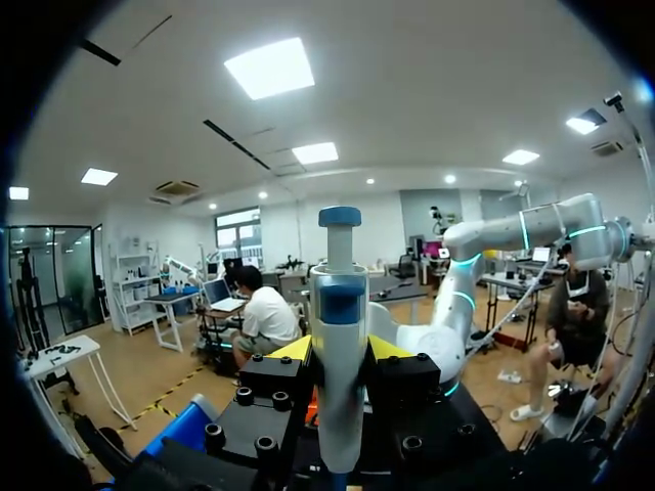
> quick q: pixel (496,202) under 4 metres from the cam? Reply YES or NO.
NO.
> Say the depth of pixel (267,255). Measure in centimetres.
Somewhere near 544.6 centimetres.
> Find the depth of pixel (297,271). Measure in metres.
Looks like 4.321 metres.
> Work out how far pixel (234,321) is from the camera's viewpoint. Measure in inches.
105.2 inches, roughly.
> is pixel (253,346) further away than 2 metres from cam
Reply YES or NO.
NO.
